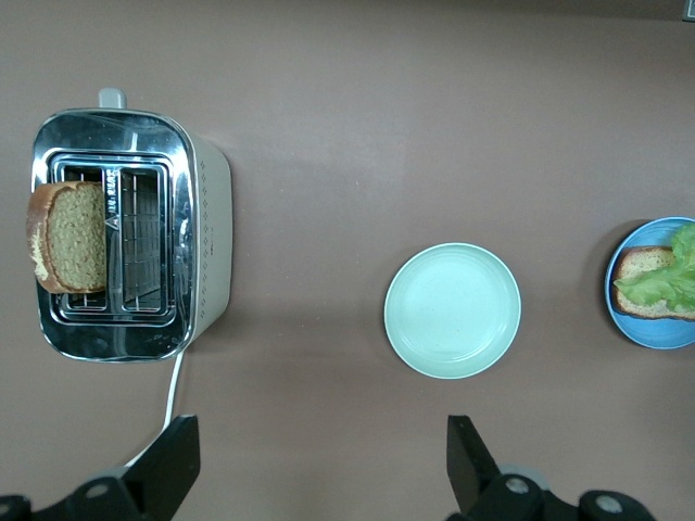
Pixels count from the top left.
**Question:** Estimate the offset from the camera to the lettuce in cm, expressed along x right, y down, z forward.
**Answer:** [46.2, 2.5, 60.0]

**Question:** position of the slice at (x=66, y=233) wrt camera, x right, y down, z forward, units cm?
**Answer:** [-25.7, -2.9, 37.7]

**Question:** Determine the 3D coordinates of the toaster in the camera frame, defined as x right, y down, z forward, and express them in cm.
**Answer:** [-17.7, -8.2, 40.0]

